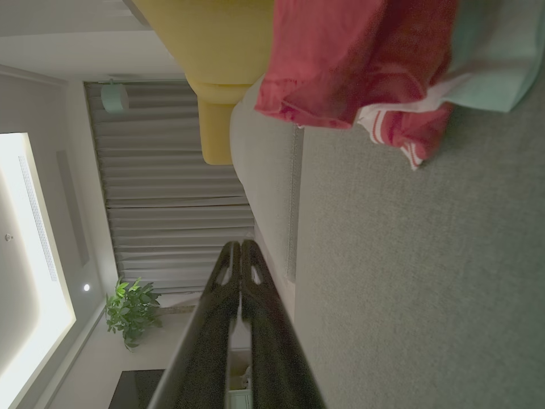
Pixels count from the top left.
sensor-to-surface at [264, 197] distance: 79cm
distance from camera to the surface at [46, 339]: 246cm
range delta the surface at [34, 295] minus the surface at [459, 56]: 229cm
the surface at [273, 176] distance from viewpoint: 69cm
depth at the surface at [270, 182]: 71cm
